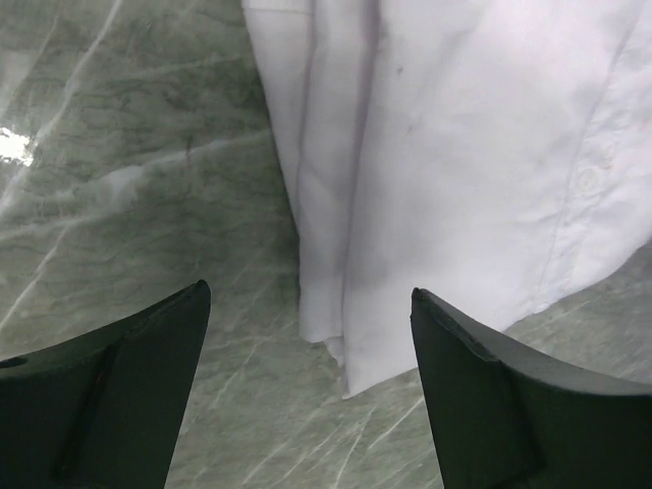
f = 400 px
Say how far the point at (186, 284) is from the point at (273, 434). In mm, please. 128 mm or so.
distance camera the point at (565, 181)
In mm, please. It's 192 mm away.
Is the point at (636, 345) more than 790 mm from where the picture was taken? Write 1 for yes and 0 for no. 0
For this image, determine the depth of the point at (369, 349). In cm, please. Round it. 20 cm.
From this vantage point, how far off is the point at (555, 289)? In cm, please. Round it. It's 24 cm away.
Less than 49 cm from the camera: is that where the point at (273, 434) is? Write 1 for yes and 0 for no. 1
